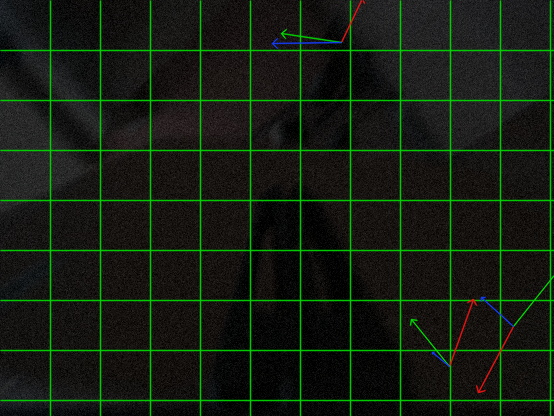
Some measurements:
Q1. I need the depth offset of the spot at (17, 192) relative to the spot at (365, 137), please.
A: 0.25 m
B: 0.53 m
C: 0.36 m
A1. C

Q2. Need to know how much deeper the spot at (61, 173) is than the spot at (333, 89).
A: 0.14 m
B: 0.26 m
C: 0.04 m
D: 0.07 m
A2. B

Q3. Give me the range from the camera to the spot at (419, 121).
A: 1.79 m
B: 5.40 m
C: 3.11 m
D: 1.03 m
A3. D

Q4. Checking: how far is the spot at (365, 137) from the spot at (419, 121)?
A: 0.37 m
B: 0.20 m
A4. A

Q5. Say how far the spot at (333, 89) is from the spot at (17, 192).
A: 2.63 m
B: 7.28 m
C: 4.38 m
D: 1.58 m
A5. D

